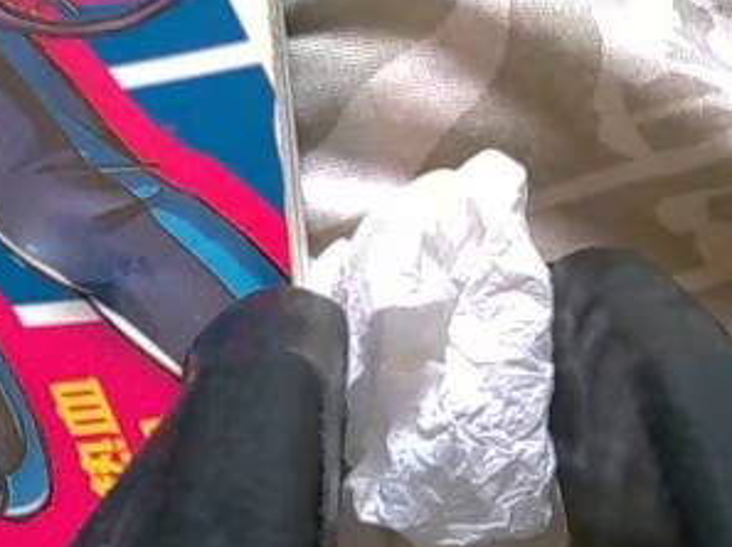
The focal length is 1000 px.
> Please tell me the depth of the point at x=139, y=48 as seen from the camera. Give it in metres.
0.113 m
> Checking: how far is the crumpled white tissue near x=442, y=375 from my camera right now? Give it in metres.
0.104 m
> Please verify whether the lens is less than 0.05 m from the point at x=1, y=171.
no
> The point at x=528, y=208 is less than 0.24 m from camera, true?
yes
